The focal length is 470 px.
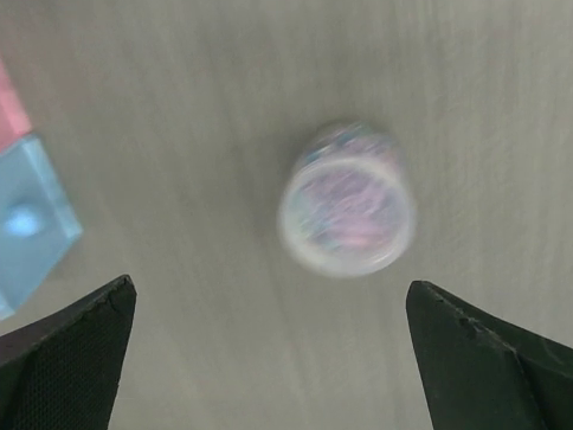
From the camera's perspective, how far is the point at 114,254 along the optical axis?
32.0cm

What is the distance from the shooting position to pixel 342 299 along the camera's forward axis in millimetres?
304

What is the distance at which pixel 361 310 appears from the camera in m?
0.307

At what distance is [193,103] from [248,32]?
0.049 metres

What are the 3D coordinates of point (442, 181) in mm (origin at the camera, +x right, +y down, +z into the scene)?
(83, -18, 249)

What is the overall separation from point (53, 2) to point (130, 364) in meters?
0.275

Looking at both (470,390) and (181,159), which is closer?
(470,390)

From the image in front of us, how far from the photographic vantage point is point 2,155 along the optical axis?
24.9 centimetres

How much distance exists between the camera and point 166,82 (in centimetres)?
24.8

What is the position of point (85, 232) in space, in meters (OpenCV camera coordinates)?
(-0.136, 0.012, 0.314)

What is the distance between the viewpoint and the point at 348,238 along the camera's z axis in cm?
21.7

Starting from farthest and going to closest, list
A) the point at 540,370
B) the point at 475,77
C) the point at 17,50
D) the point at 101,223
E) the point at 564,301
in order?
the point at 101,223
the point at 564,301
the point at 17,50
the point at 475,77
the point at 540,370

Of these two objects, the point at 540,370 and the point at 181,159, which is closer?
the point at 540,370

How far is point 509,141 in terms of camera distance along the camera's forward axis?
23.1 centimetres

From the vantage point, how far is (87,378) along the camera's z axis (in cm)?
10.8

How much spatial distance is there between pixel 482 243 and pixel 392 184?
0.314 feet

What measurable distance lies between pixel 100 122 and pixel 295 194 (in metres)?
0.133

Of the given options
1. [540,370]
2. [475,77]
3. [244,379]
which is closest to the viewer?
[540,370]

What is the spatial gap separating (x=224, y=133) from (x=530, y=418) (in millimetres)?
211

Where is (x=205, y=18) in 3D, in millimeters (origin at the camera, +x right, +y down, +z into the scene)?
(-39, -95, 228)

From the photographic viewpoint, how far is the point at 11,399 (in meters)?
0.077

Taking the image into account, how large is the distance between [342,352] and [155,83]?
0.217m

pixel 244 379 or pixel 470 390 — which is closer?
pixel 470 390
